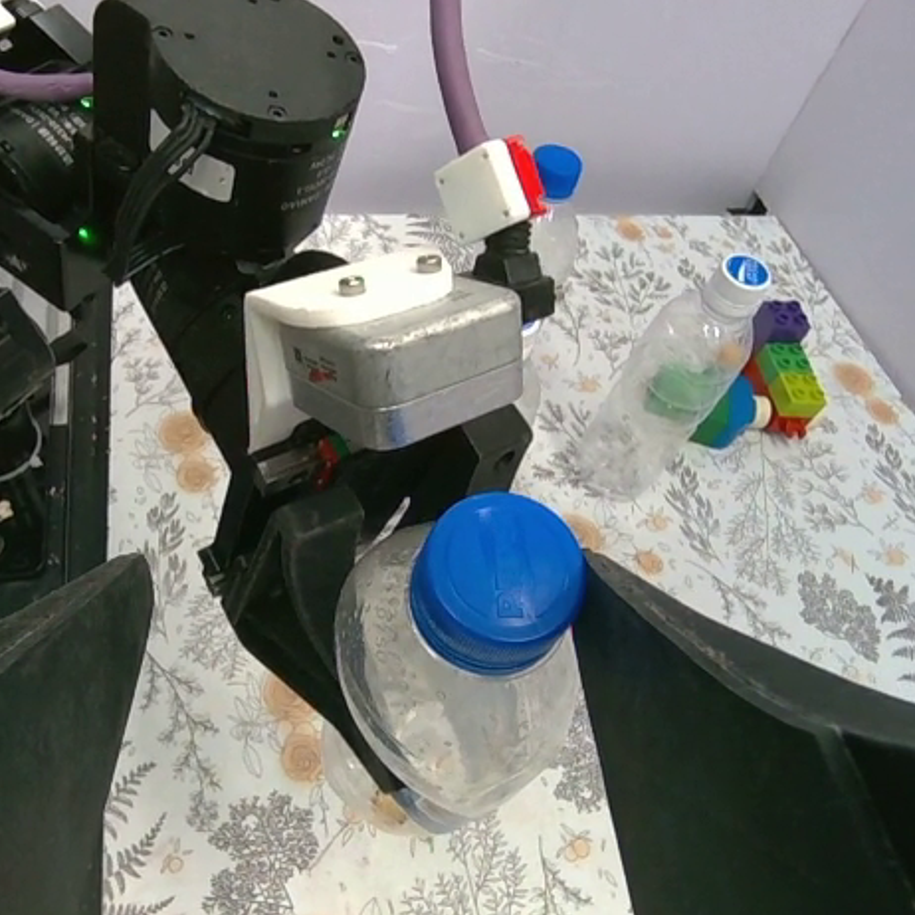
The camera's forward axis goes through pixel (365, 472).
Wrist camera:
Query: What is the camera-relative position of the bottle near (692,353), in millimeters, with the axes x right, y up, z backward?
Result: [202, 73, -480]
